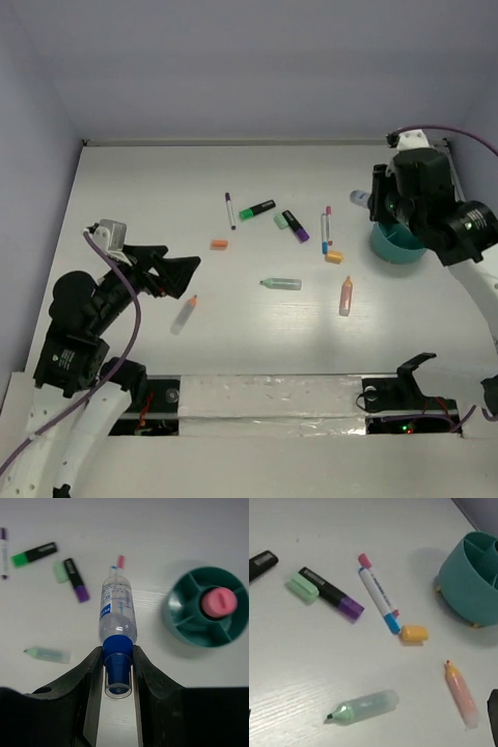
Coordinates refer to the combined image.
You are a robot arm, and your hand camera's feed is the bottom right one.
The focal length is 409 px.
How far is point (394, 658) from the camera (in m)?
0.57
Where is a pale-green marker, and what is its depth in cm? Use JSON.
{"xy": [365, 706], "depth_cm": 49.2}
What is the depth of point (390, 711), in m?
0.52
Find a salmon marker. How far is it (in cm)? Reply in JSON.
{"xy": [462, 695], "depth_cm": 58.1}
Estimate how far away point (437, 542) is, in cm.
79.2
